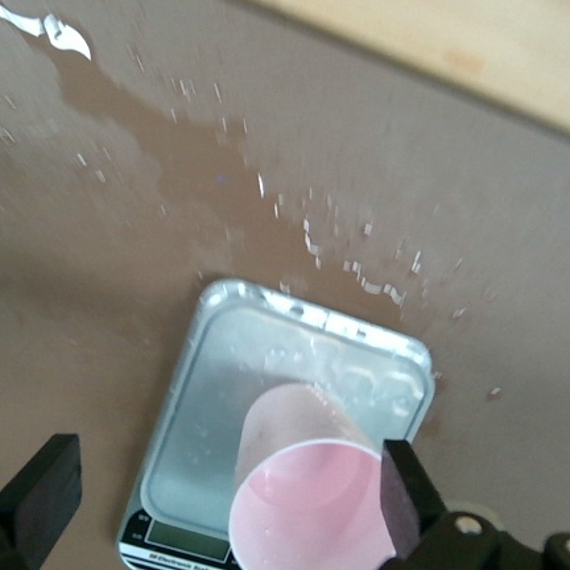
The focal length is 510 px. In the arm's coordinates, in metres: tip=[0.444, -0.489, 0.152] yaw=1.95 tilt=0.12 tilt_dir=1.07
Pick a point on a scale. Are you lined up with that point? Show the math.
Scale: pixel (257, 339)
Where the gripper would land: (229, 349)
Gap right in the picture ≈ 0.016 m
Gap up in the picture ≈ 0.004 m
Picture right, in the arm's axes = (cos(yaw), sin(yaw)) = (cos(1.95), sin(1.95)) = (-0.370, 0.929)
Picture up, in the arm's axes = (-sin(yaw), cos(yaw)) = (-0.929, -0.370)
Move = gap right × picture right + gap up × picture up = 0.016 × (-0.370, 0.929) + 0.004 × (-0.929, -0.370) = (-0.010, 0.013) m
Target = tip + move = (0.444, -0.489) + (-0.010, 0.013) = (0.434, -0.476) m
Distance to move = √((-0.010)² + 0.013²) = 0.016 m
Lined up (within 0.02 m)? 0.016 < 0.02, so yes
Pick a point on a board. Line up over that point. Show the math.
Board: pixel (528, 31)
Where the gripper would land: (229, 349)
Gap right in the picture ≈ 0.175 m
Gap up in the picture ≈ 0.171 m
Picture right, in the arm's axes = (cos(yaw), sin(yaw)) = (cos(1.95), sin(1.95)) = (-0.370, 0.929)
Picture up, in the arm's axes = (-sin(yaw), cos(yaw)) = (-0.929, -0.370)
Move = gap right × picture right + gap up × picture up = 0.175 × (-0.370, 0.929) + 0.171 × (-0.929, -0.370) = (-0.224, 0.099) m
Target = tip + move = (0.444, -0.489) + (-0.224, 0.099) = (0.220, -0.390) m
Distance to move = √((-0.224)² + 0.099²) = 0.245 m
Lined up before moving (within 0.02 m)? 0.245 ≥ 0.02, so no
